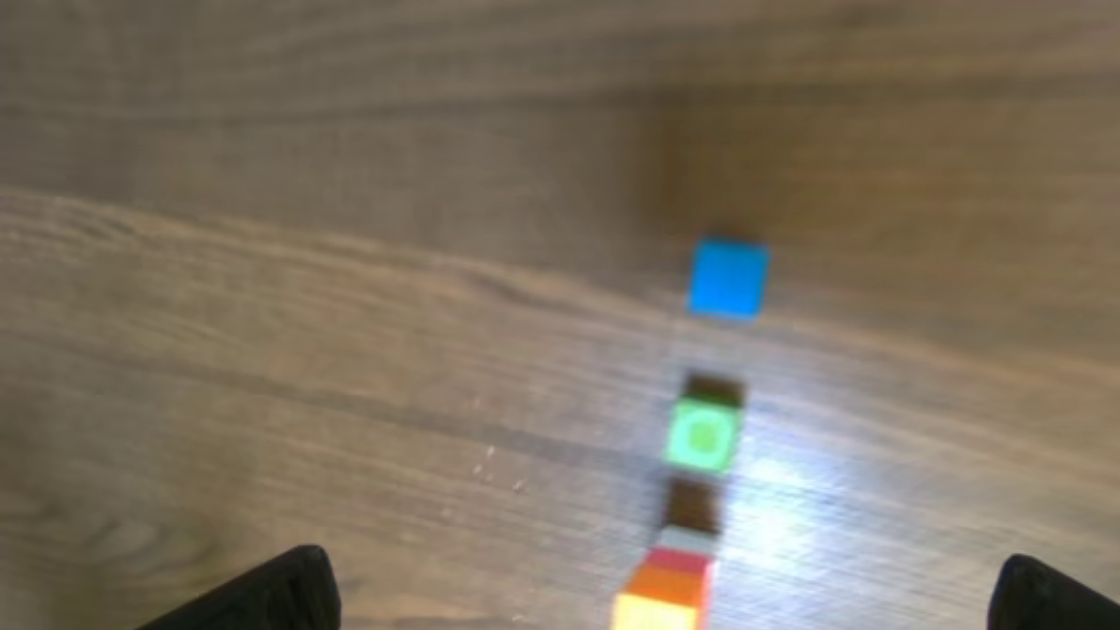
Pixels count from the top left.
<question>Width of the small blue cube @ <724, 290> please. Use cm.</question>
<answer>2.6</answer>
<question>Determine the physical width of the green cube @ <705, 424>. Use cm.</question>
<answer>2.5</answer>
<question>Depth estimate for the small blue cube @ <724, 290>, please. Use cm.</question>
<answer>25.9</answer>
